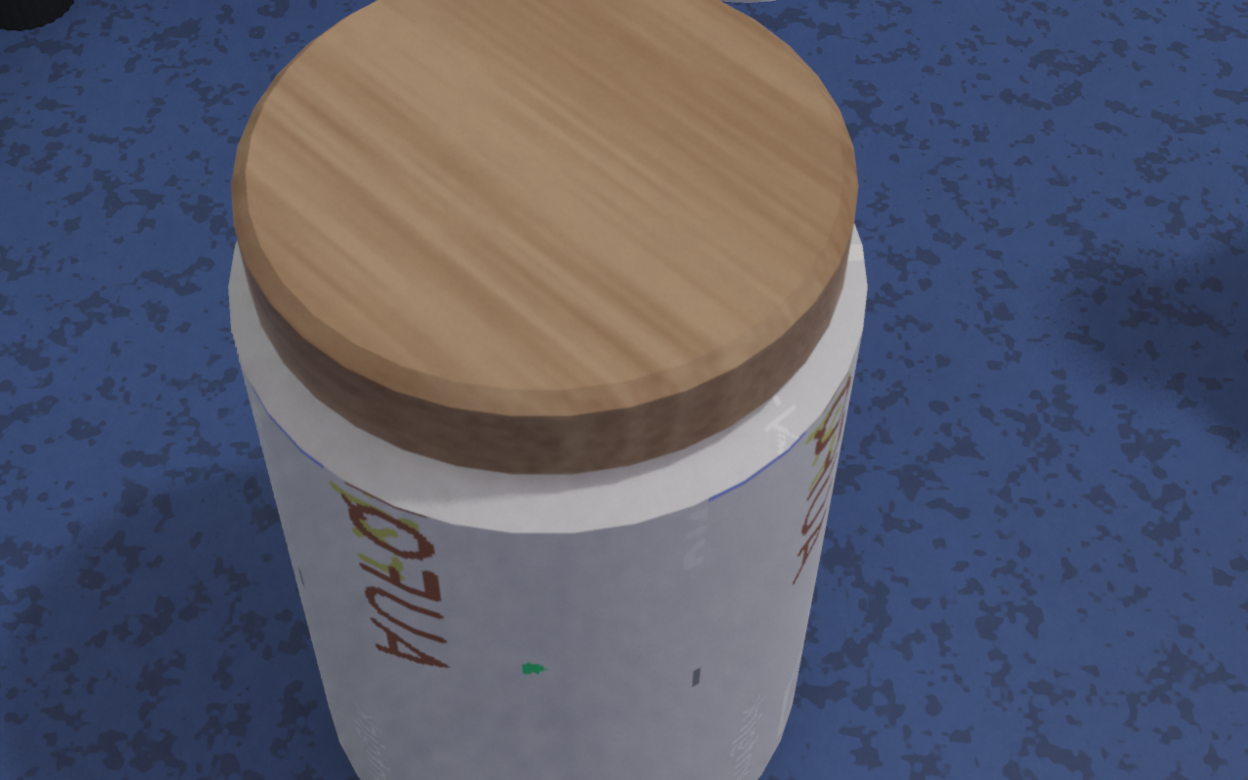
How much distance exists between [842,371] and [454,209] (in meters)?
0.05

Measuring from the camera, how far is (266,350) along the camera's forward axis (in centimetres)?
21.3

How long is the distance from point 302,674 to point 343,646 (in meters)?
0.07

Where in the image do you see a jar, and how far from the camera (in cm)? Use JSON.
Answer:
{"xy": [550, 377], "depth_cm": 19.0}

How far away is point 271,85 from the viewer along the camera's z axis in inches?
8.61

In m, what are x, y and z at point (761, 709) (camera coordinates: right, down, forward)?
(0.021, 0.048, 0.268)

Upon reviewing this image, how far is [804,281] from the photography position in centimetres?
19.9

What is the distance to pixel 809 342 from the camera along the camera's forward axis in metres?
0.20

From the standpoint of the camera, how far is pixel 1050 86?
402mm

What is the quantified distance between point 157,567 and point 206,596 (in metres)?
0.01

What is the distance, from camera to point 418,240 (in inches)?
7.93

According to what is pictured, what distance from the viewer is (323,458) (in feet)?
0.68

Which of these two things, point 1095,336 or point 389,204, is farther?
point 1095,336

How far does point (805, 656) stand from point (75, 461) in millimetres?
142

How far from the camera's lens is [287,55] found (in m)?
0.41

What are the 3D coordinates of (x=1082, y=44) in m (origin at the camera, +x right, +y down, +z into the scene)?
(0.106, -0.080, 0.410)

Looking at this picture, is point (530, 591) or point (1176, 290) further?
point (1176, 290)

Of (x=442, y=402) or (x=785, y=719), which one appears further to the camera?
(x=785, y=719)
